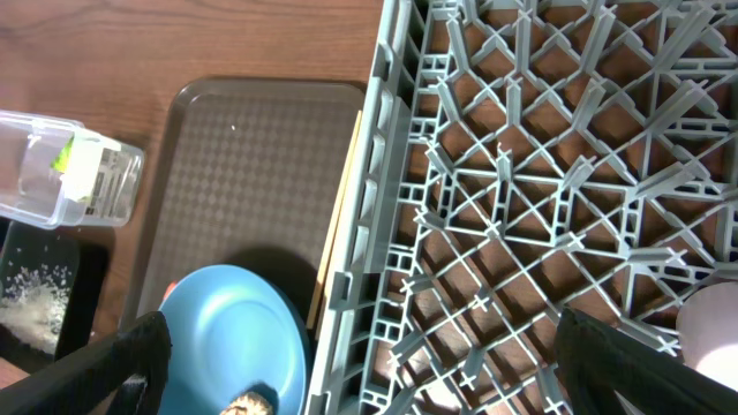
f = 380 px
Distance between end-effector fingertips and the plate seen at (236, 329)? It measures 14.8 inches.
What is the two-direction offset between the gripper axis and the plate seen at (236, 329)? Move 5.8 inches to the left and 9.2 inches down.
